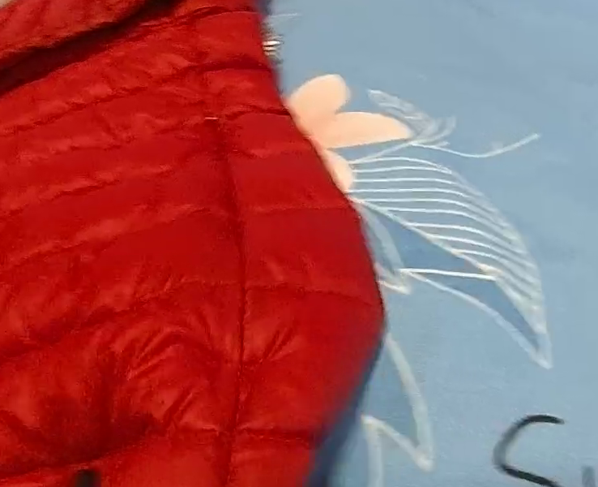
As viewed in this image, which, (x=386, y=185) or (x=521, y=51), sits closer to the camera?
(x=386, y=185)

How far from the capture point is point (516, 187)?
0.166 meters

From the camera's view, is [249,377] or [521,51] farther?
[521,51]

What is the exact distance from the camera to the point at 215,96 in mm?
196

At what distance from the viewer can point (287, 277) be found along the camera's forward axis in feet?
0.398

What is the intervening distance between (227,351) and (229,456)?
0.079 feet

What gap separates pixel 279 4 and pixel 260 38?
0.134 m

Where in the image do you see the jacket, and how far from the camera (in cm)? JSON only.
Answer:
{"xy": [20, 287], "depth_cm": 13.0}

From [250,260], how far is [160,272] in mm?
23

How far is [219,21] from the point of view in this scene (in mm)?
235

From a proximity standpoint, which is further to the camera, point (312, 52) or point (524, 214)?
point (312, 52)

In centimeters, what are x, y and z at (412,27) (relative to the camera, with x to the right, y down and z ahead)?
(7.4, -13.1, 27.8)

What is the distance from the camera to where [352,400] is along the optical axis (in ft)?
0.384

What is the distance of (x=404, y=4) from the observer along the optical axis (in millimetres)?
309

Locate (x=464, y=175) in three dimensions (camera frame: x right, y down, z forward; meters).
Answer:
(0.060, -0.026, 0.172)

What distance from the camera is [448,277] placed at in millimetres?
138

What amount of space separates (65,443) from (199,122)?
0.127 m

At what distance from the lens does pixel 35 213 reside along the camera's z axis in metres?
0.159
